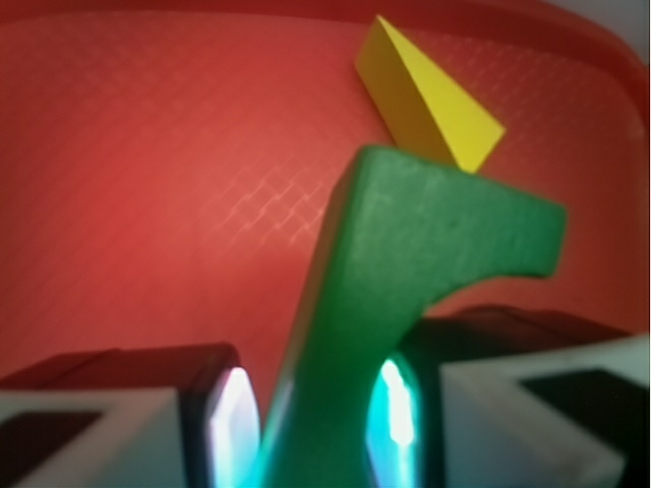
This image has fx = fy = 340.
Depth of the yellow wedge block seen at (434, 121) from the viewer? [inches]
4.4 in.
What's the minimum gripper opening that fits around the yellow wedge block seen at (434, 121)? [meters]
0.030 m.
